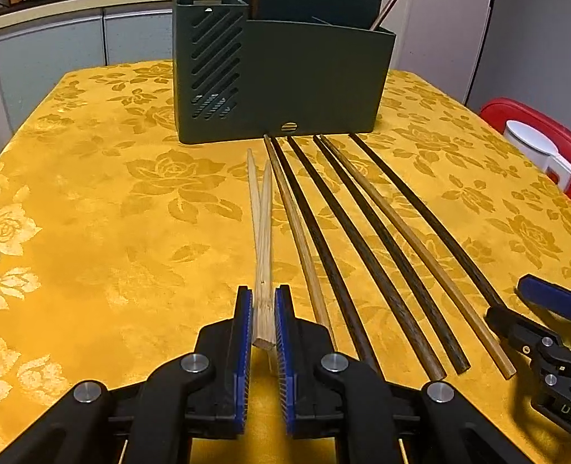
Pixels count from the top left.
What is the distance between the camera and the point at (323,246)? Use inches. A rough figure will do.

9

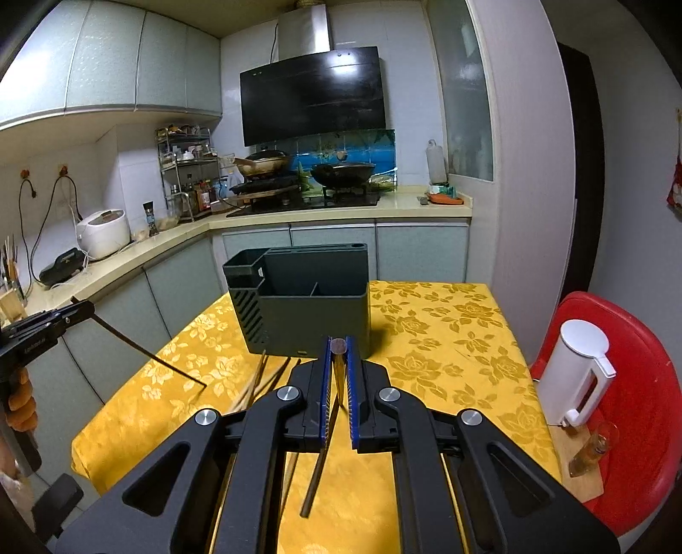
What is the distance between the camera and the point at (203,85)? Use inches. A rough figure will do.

46

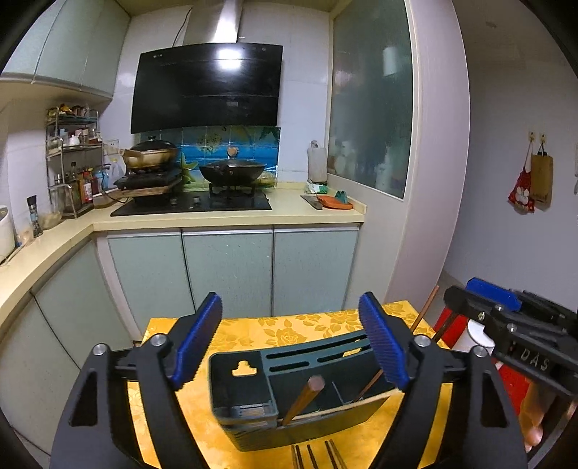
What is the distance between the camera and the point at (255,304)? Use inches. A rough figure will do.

39

